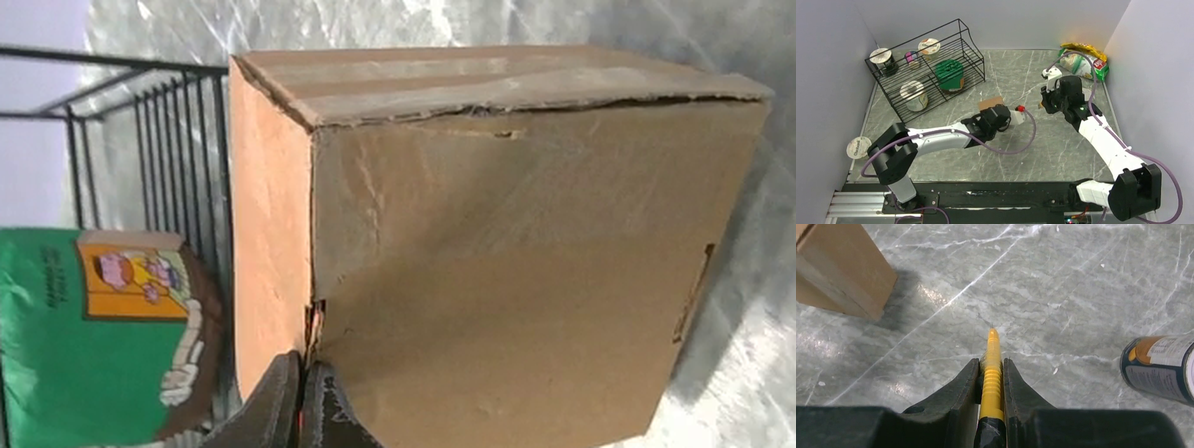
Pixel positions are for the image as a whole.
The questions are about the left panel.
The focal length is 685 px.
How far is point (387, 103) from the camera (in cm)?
12.7
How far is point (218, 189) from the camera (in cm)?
40.0
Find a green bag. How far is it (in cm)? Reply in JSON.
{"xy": [79, 338], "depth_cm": 33.3}
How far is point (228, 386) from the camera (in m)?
0.412
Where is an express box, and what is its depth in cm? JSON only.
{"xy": [497, 269], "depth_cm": 14.8}
